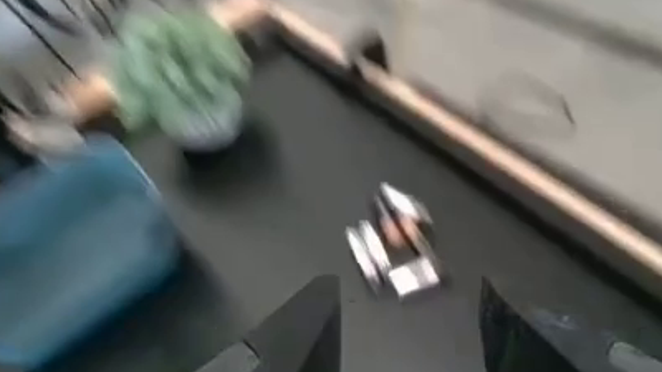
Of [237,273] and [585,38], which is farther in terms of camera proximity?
[585,38]

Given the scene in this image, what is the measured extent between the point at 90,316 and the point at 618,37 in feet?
6.575

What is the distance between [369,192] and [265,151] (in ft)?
0.451

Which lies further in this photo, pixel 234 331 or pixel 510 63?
pixel 510 63

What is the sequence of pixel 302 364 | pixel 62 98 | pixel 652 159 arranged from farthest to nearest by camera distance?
pixel 652 159 → pixel 62 98 → pixel 302 364

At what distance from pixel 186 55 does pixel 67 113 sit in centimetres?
23.3

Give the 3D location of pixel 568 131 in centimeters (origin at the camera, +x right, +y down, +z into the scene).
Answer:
(73.9, -16.9, 164.6)

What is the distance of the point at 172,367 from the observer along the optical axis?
1.457 feet

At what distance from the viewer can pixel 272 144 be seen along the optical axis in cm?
59.7

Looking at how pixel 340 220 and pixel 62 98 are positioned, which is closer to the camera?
pixel 340 220

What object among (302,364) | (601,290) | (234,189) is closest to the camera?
(302,364)

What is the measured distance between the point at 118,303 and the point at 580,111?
159.4cm

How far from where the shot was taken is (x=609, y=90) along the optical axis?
5.651ft

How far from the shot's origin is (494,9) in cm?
216.0

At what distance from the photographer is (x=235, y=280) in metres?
0.488

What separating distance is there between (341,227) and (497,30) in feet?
5.898

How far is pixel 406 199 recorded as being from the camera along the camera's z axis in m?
0.487

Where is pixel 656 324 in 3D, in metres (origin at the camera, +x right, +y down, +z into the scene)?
(0.237, 0.101, 0.376)

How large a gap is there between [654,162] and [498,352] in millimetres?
1667

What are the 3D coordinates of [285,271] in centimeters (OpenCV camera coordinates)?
(-4.0, 7.8, 48.1)

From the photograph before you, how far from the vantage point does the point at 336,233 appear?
0.496 metres

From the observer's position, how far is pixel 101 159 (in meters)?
0.530

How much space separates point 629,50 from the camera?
182.7 centimetres
